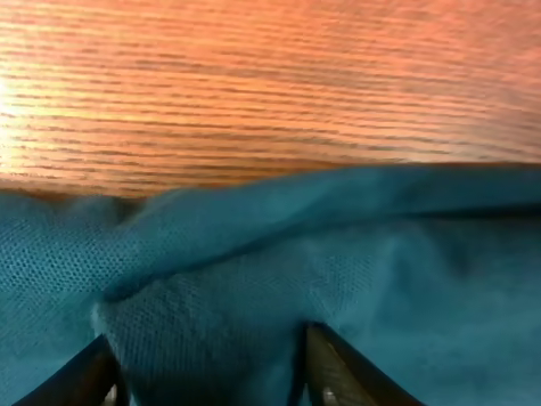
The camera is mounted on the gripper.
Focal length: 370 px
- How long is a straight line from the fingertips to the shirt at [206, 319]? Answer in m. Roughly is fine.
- Around 0.01 m, I'd say.
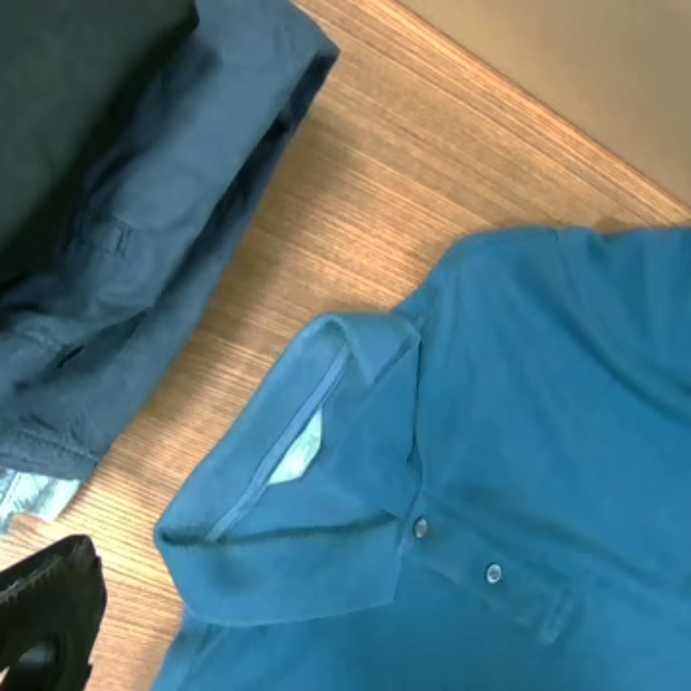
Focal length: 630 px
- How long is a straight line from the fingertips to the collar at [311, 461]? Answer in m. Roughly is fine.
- Around 0.28 m, I'd say.
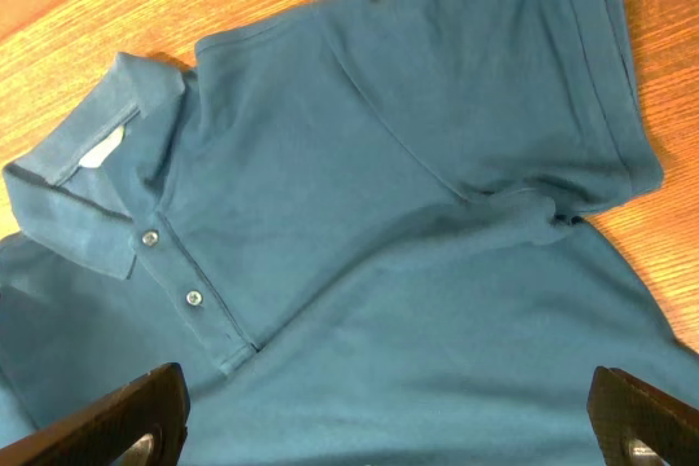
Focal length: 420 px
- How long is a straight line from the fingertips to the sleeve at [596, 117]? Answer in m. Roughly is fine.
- Around 0.24 m, I'd say.
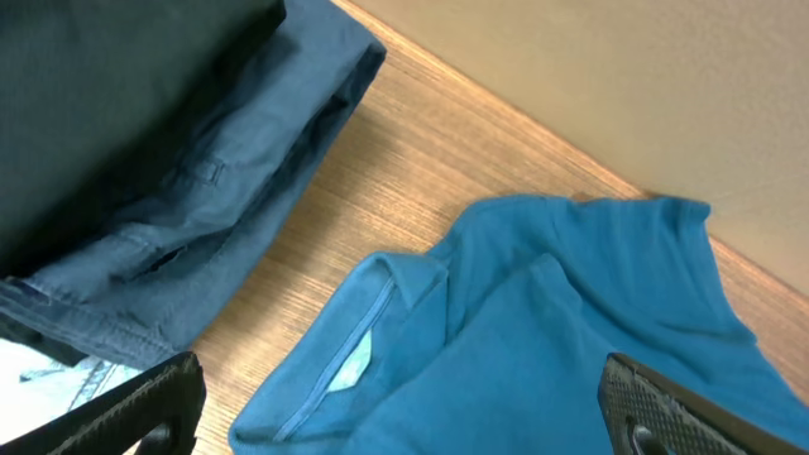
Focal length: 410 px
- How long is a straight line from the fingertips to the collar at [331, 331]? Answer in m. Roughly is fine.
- Around 0.20 m, I'd say.
